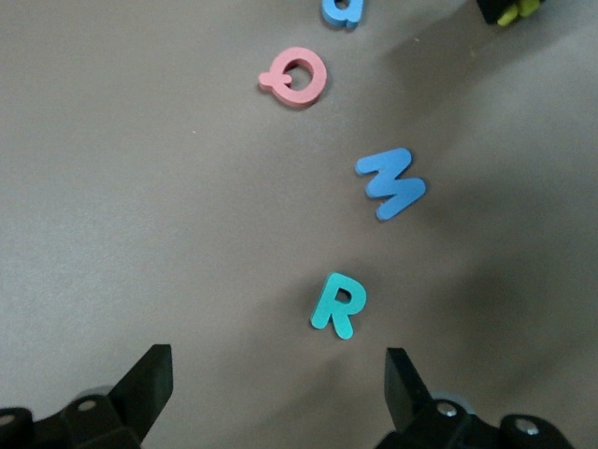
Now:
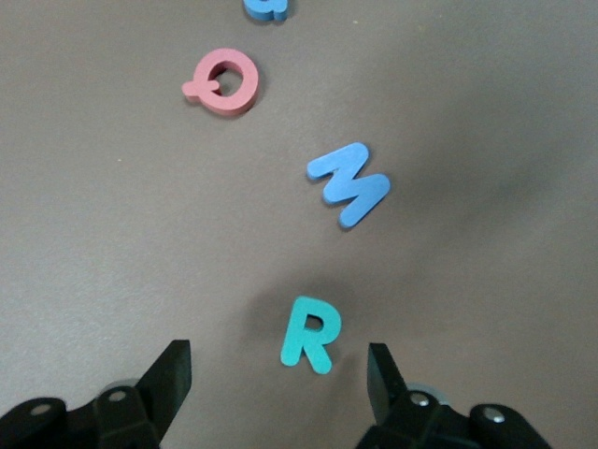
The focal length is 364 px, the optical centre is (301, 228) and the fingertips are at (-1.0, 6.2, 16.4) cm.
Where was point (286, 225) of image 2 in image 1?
[330, 210]
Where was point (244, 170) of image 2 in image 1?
[300, 157]
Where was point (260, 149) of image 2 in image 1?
[317, 140]
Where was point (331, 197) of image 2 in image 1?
[372, 192]
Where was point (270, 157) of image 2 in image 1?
[325, 149]
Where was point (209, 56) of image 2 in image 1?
[286, 52]
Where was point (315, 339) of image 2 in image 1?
[342, 309]
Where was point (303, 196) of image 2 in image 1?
[348, 188]
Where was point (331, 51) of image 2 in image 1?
[391, 63]
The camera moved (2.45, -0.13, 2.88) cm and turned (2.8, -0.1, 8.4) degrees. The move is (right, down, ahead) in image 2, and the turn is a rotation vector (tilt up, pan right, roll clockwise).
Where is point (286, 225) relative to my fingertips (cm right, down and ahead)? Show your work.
Match in image 1: (330, 210)
Lens distortion: small
Corrected for the turn = (330, 210) rotated by (-2.8, 0.1, -8.4) degrees = (329, 224)
Disparity in x = 329 - 286 = 43 px
Pixels from centre = 329 - 301 = 28 px
Depth = (focal length × move right - pixels from centre × move ahead) / disparity = (364 × 2.45 - 28 × 2.88) / 43 = (891.8 - 80.64) / 43 = 811.16 / 43 = 18.9 cm
Right of the camera = (x - centre x) × depth / focal length = (286 - 301) × 18.9 / 364 = -0.8 cm
Down from the camera = (y - centre y) × depth / focal length = (225 - 228) × 18.9 / 364 = -0.2 cm
Offset = (right, down, depth) - fingertips = (-0.8, -0.2, 18.9) - (-1.0, 6.2, 16.4) = (0.2, -6.4, 2.5) cm
If I closed now, would that point be between the fingertips? no
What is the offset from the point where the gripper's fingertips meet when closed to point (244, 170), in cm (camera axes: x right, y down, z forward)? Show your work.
Match in image 1: (300, 157)
Lens distortion: small
Corrected for the turn = (300, 157) rotated by (-2.8, 0.1, -8.4) degrees = (292, 176)
Disparity in x = 292 - 244 = 48 px
Pixels from centre = 292 - 301 = -9 px
Depth = (focal length × move right - pixels from centre × move ahead) / disparity = (364 × 2.45 - (-9) × 2.88) / 48 = (891.8 - (-25.92)) / 48 = 917.72 / 48 = 19.1 cm
Right of the camera = (x - centre x) × depth / focal length = (244 - 301) × 19.1 / 364 = -3.0 cm
Down from the camera = (y - centre y) × depth / focal length = (170 - 228) × 19.1 / 364 = -3.0 cm
Offset = (right, down, depth) - fingertips = (-3.0, -3.0, 19.1) - (-1.0, 6.2, 16.4) = (-2.0, -9.2, 2.7) cm
If I closed now, would that point be between the fingertips? no
